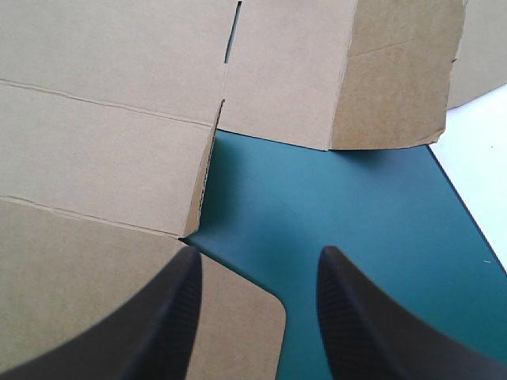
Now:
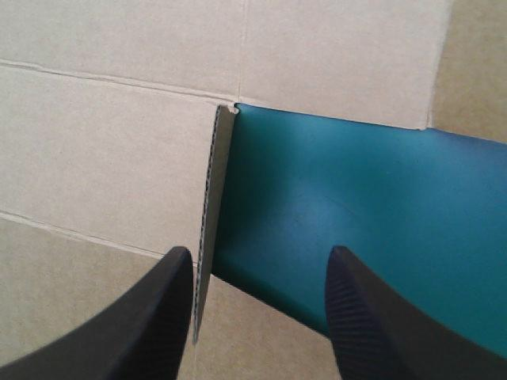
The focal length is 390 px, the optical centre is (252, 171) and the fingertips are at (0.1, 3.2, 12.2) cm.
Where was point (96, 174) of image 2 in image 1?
[101, 170]
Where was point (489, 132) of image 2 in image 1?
[360, 145]
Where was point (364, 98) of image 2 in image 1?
[293, 130]
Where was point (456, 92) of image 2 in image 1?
[344, 127]
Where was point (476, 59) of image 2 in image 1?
[354, 110]
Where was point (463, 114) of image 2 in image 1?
[347, 138]
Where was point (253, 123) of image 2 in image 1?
[224, 142]
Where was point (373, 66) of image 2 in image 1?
[299, 113]
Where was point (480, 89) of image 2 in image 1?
[356, 124]
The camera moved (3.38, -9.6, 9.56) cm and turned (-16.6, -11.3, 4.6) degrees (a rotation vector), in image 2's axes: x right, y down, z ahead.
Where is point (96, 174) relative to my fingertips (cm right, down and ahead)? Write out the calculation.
Same point in image 1: (101, 170)
Lens distortion: small
With the camera's turn undone = (101, 170) rotated by (16.6, 11.3, -4.6) degrees = (176, 66)
Disparity in y = 66 - 174 = -108 px
Pixels from centre = 66 - 171 = -105 px
Depth = (focal length × move down - pixels from centre × move ahead) / disparity = (390 × (-9.6) - (-105) × 9.56) / (-108) = (-3744 - (-1003.8)) / (-108) = -2740.2 / (-108) = 25.4 cm
Right of the camera = (x - centre x) × depth / focal length = (96 - 252) × 25.4 / 390 = -10.2 cm
Down from the camera = (y - centre y) × depth / focal length = (174 - 171) × 25.4 / 390 = 0.2 cm
Offset = (right, down, depth) - fingertips = (-10.2, 0.2, 25.4) - (0.1, 3.2, 12.2) = (-10.3, -3.0, 13.2) cm
Is that point where the fingertips would close? no
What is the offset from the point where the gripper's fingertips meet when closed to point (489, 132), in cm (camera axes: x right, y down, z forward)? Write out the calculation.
Same point in image 1: (360, 145)
Lens distortion: small
With the camera's turn undone = (360, 145) rotated by (16.6, 11.3, -4.6) degrees = (453, 4)
Disparity in y = 4 - 132 = -128 px
Pixels from centre = 4 - 171 = -167 px
Depth = (focal length × move down - pixels from centre × move ahead) / disparity = (390 × (-9.6) - (-167) × 9.56) / (-128) = (-3744 - (-1596.52)) / (-128) = -2147.48 / (-128) = 16.8 cm
Right of the camera ≈ 10.1 cm
Down from the camera ≈ -1.6 cm
Offset = (right, down, depth) - fingertips = (10.1, -1.6, 16.8) - (0.1, 3.2, 12.2) = (10.0, -4.8, 4.6) cm
Is that point where the fingertips would close? no
